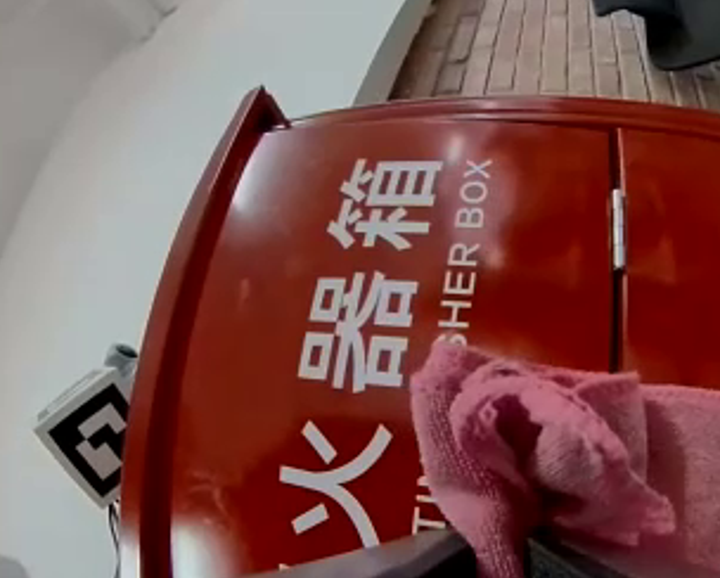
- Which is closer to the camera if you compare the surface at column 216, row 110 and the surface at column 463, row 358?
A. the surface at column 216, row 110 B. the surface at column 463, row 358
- B.
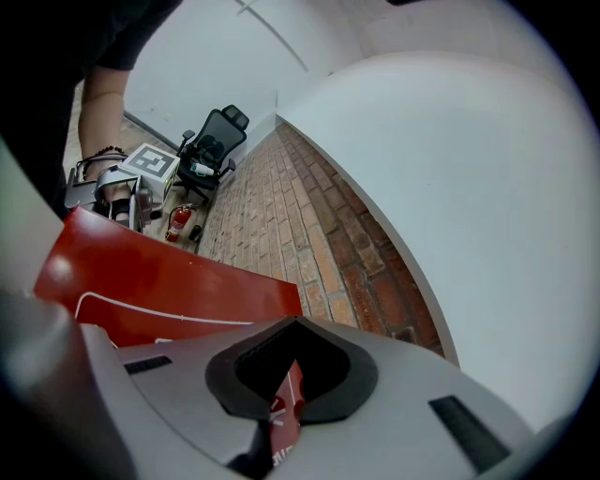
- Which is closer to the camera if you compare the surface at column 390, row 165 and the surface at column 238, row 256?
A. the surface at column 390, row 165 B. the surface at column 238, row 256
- A.
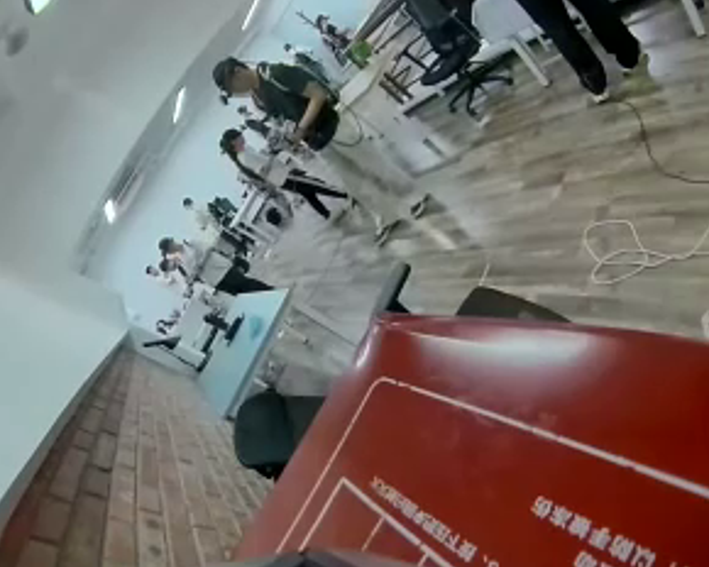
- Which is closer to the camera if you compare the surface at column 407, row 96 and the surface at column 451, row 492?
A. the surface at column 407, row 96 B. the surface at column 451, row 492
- B.
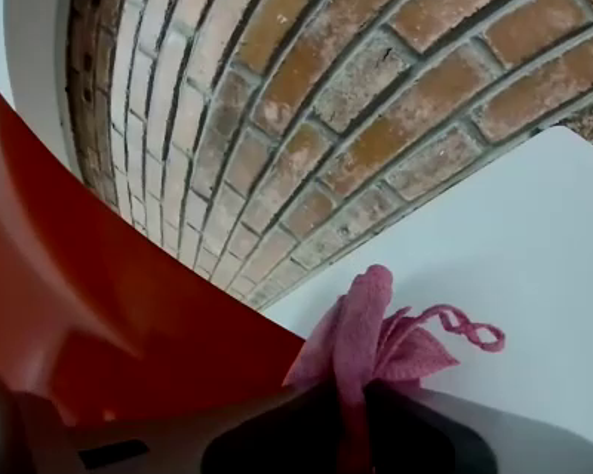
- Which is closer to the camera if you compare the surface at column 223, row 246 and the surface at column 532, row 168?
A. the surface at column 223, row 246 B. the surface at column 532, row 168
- B.
